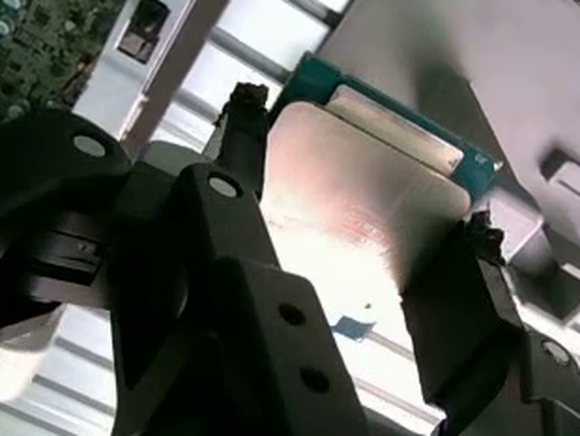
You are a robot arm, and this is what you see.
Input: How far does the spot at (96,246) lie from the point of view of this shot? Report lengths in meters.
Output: 0.104 meters
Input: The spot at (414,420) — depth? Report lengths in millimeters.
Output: 531 millimeters
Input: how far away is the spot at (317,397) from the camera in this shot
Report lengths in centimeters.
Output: 7.5 centimeters
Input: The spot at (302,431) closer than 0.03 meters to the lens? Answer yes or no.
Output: No
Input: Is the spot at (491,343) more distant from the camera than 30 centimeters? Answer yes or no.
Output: No
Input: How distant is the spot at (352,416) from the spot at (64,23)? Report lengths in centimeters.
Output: 33.7 centimeters
